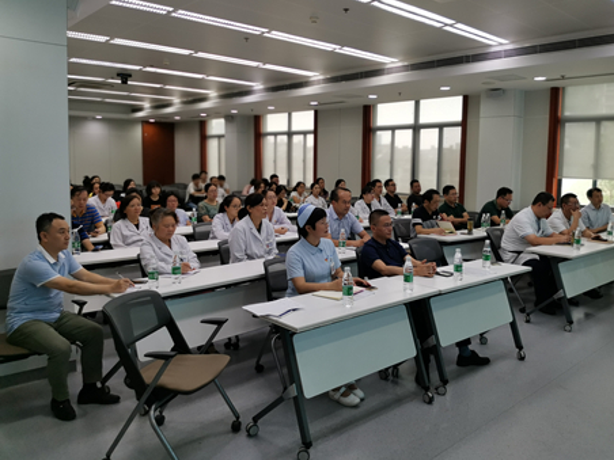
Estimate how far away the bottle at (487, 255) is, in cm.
415.8
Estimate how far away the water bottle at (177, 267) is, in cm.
347.0
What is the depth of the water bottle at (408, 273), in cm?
339.5
